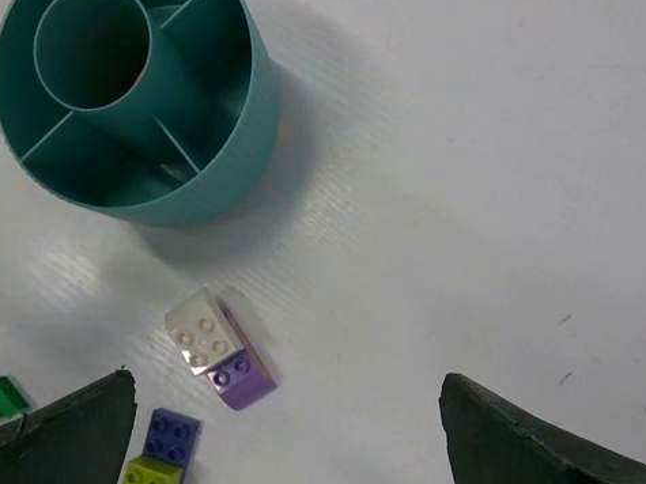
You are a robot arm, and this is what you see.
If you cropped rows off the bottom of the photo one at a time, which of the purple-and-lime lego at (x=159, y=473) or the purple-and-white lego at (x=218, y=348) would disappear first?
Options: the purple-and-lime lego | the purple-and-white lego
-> the purple-and-lime lego
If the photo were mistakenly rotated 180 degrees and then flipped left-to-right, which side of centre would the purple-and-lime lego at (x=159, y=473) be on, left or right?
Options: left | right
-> left
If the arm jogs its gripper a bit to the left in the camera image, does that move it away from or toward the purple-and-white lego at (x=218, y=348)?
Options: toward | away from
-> toward
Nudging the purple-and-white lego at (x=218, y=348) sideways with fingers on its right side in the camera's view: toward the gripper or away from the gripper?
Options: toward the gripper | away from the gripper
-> away from the gripper
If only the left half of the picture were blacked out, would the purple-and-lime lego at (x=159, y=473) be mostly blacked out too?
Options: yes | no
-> yes
